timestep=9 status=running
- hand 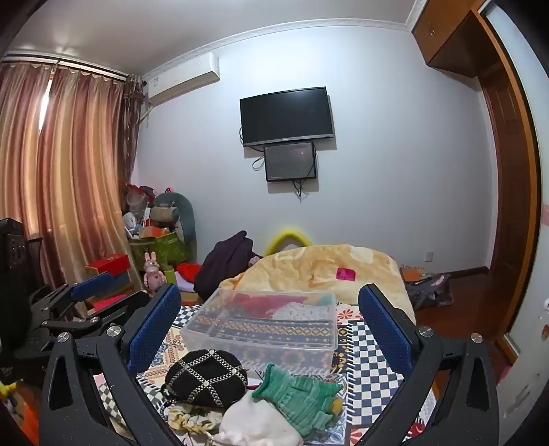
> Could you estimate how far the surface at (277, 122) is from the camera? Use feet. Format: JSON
{"answer_ft": 5.0}
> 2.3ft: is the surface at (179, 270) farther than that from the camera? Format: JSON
{"answer": true}
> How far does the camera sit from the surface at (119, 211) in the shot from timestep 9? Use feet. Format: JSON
{"answer_ft": 5.5}
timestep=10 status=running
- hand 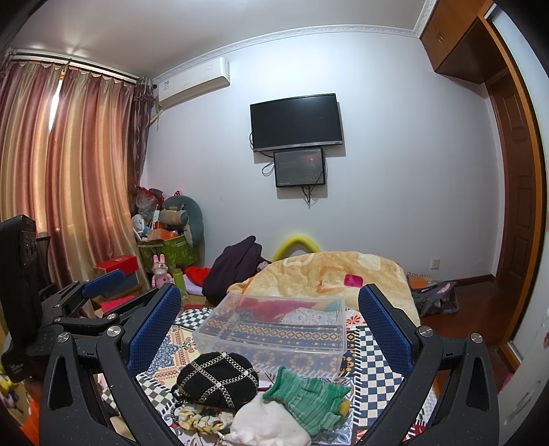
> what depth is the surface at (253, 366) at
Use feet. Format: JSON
{"answer_ft": 1.0}
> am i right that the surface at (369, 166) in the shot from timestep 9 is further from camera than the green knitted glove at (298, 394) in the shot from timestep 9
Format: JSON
{"answer": true}
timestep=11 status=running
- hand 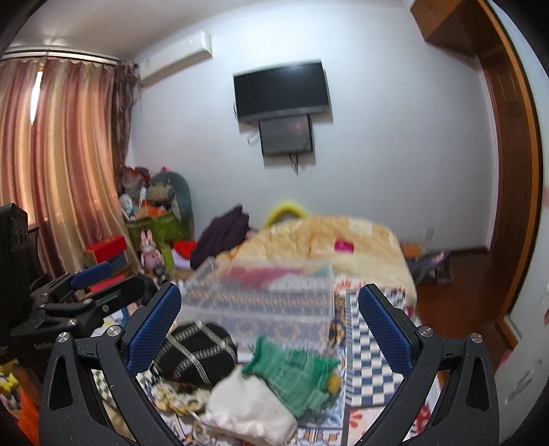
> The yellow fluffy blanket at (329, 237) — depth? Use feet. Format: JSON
{"answer_ft": 2.9}
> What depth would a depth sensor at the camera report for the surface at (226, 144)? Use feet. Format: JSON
{"answer_ft": 5.5}
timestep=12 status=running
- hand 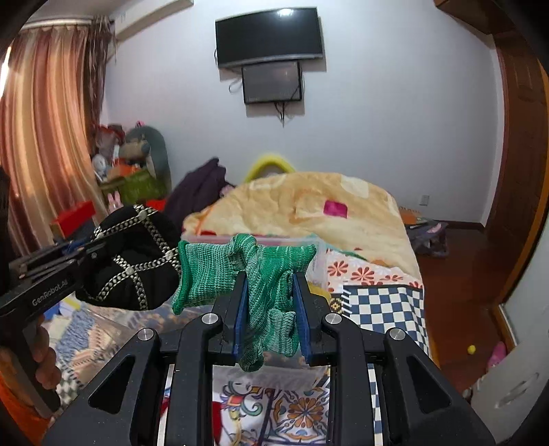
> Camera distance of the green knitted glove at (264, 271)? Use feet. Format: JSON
{"answer_ft": 0.4}
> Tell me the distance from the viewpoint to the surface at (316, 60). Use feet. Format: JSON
{"answer_ft": 3.5}
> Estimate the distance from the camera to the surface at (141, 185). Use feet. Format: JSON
{"answer_ft": 4.6}
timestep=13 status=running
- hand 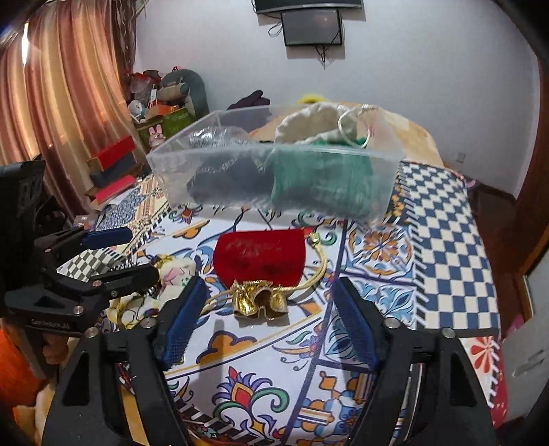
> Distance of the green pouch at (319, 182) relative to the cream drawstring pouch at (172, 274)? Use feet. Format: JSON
{"answer_ft": 0.5}
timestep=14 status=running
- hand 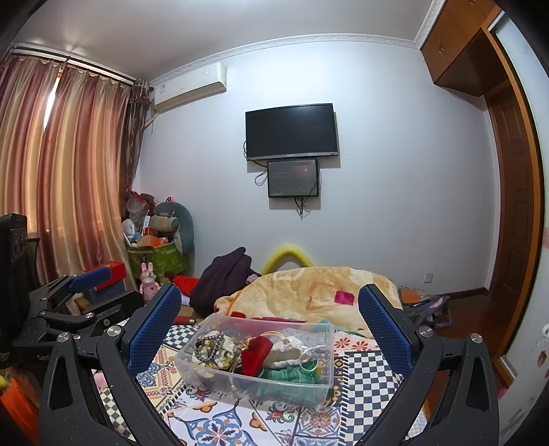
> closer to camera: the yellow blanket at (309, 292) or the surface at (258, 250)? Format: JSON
{"answer": "yellow blanket at (309, 292)"}
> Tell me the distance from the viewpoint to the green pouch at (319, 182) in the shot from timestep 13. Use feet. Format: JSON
{"answer_ft": 0.6}
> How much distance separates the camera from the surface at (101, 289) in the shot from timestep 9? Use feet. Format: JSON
{"answer_ft": 0.6}
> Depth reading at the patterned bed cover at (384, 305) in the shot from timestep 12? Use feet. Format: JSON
{"answer_ft": 0.7}
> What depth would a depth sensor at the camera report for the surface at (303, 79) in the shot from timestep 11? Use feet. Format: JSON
{"answer_ft": 4.3}
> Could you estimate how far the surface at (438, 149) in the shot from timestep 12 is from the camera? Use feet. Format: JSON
{"answer_ft": 3.8}
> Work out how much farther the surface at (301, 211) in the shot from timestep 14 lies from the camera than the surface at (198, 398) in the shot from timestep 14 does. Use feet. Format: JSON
{"answer_ft": 4.6}
